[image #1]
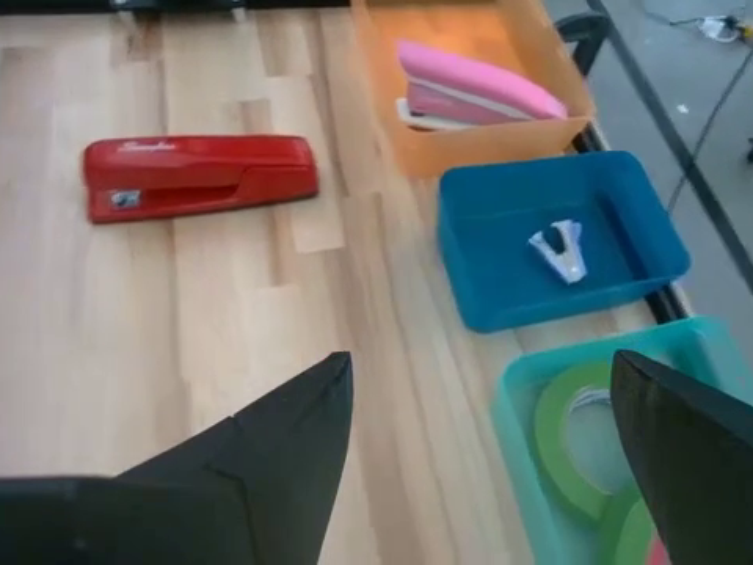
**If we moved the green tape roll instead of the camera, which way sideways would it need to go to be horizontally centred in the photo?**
Left.

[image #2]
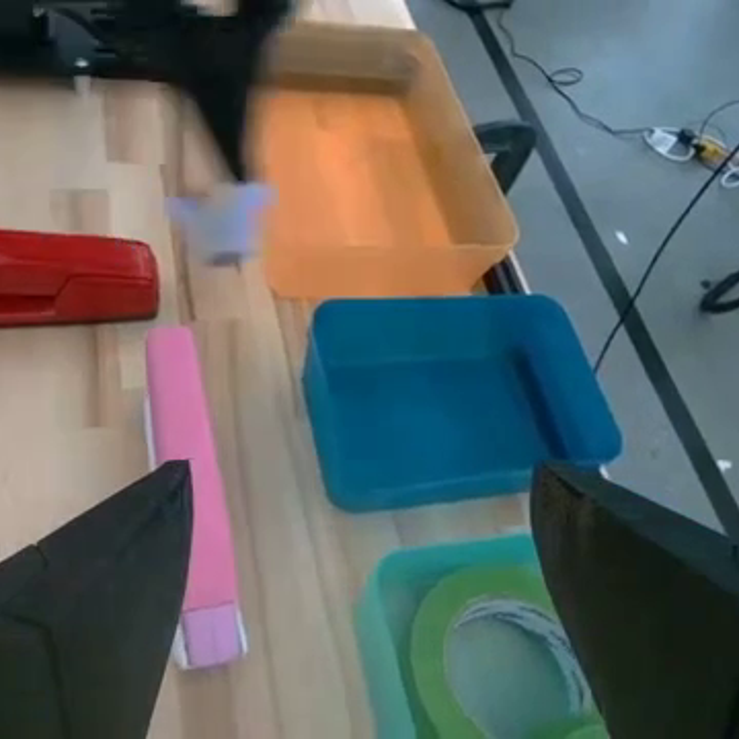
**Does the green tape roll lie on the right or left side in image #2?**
Right.

